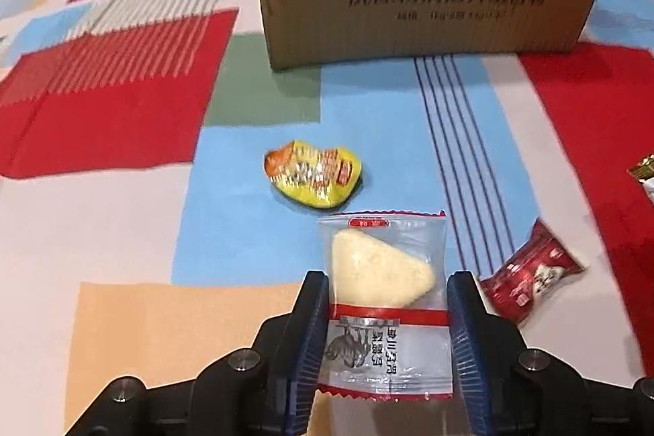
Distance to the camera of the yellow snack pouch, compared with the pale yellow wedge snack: farther.
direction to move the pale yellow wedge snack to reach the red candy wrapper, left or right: right
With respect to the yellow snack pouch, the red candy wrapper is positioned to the right in the frame.
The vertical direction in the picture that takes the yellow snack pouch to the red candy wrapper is down.
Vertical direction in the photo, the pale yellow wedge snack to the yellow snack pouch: up.
